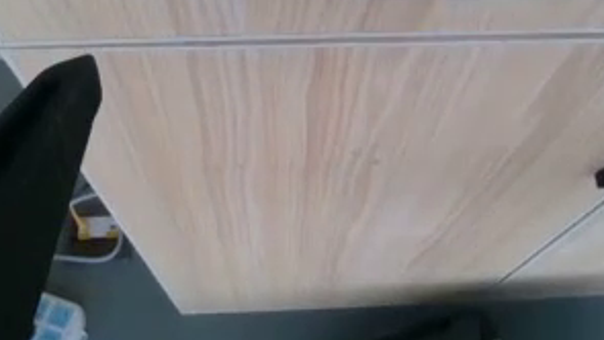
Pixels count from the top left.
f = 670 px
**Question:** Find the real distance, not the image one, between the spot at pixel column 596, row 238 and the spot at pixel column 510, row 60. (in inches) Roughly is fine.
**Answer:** 17 in

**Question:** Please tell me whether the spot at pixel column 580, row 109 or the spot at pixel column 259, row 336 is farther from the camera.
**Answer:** Farther: the spot at pixel column 259, row 336

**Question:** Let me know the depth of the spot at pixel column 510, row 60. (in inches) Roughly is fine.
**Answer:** Around 14 in.

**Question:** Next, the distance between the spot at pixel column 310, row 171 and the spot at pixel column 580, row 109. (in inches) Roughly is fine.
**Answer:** Just about 7 in.

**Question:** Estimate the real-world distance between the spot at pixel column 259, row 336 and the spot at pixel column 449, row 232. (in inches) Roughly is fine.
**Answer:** About 16 in.

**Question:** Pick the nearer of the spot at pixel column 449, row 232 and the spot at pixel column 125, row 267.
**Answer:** The spot at pixel column 449, row 232, by the look of it.

